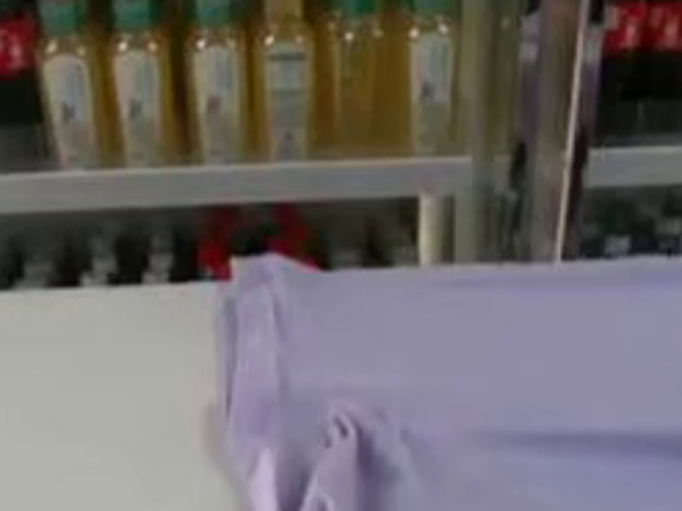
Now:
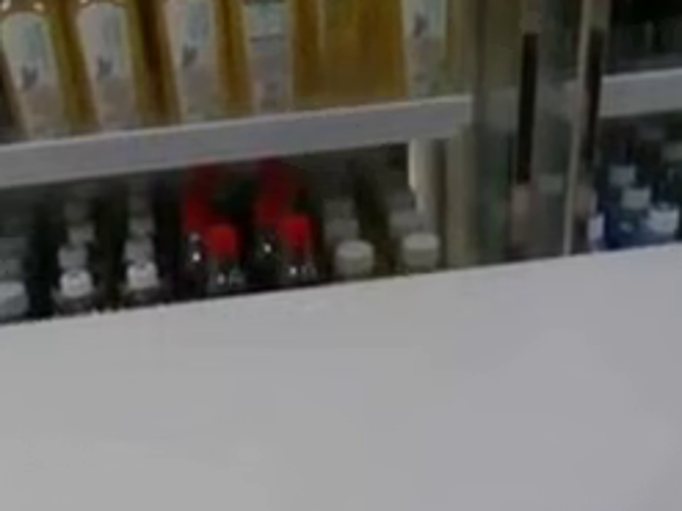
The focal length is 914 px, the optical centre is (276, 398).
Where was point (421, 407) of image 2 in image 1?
[353, 368]
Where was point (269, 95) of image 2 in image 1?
[285, 144]
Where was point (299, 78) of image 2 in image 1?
[314, 131]
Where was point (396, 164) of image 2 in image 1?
[406, 221]
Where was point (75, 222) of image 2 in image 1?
[100, 254]
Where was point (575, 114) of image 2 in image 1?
[565, 178]
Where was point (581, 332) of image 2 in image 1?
[503, 324]
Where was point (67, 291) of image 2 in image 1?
hidden
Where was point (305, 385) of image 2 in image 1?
[259, 347]
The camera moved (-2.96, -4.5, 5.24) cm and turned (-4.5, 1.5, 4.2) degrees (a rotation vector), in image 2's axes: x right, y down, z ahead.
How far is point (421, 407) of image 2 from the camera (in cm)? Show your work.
Same point in image 1: (353, 368)
Lens distortion: small
Corrected for the turn = (353, 368) rotated by (4.5, -1.5, -4.2) degrees = (324, 291)
Parallax in y = 291 − 407 = -116 px
Pixels from centre = 291 − 398 = -107 px
Depth = (focal length × move down − pixels from centre × move ahead) ÷ parallax = (914 × (-4.5) − (-107) × 5.24) ÷ (-116) = (-4113 − (-560.68)) ÷ (-116) = -3552.32 ÷ (-116) = 30.6 cm
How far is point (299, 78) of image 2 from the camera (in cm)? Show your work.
Same point in image 1: (314, 131)
Lens distortion: small
Corrected for the turn = (314, 131) rotated by (4.5, -1.5, -4.2) degrees = (268, 50)
Parallax in x = 268 − 299 = -31 px
Pixels from centre = 268 − 276 = -8 px
Depth = (focal length × move right − pixels from centre × move ahead) ÷ parallax = (914 × (-2.96) − (-8) × 5.24) ÷ (-31) = (-2705.44 − (-41.92)) ÷ (-31) = -2663.52 ÷ (-31) = 85.9 cm
